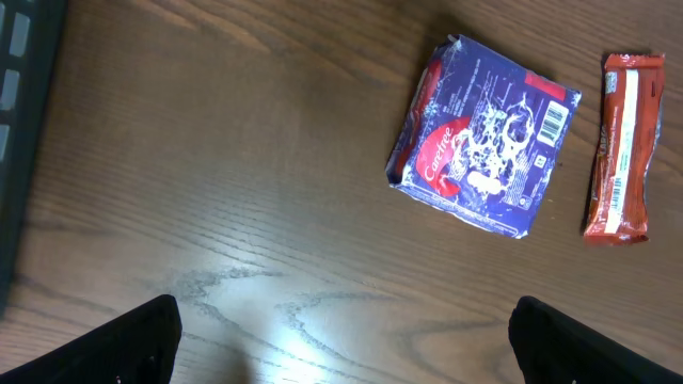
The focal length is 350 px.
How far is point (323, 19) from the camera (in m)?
0.29
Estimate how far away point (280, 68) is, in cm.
29.5
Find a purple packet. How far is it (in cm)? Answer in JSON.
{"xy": [486, 139], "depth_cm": 26.0}
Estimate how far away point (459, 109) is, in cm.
25.5
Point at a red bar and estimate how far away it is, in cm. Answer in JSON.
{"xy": [621, 144], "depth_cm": 32.0}
